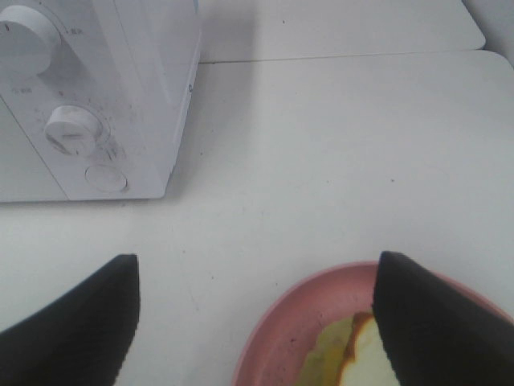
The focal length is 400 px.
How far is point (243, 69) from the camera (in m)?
0.540
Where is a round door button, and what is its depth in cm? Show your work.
Position in the image: (74, 130)
Edges: (65, 153), (86, 110)
Apparent size = sqrt((86 - 65)**2 + (153 - 110)**2) = 48 px
Real size ~ 3.8 cm
Depth = focal length * real size / apparent size = 400 * 3.8 / 48 = 31.7 cm
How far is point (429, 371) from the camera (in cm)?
9.0
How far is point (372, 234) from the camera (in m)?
0.357
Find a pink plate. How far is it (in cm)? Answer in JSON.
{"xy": [329, 297], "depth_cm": 30.6}
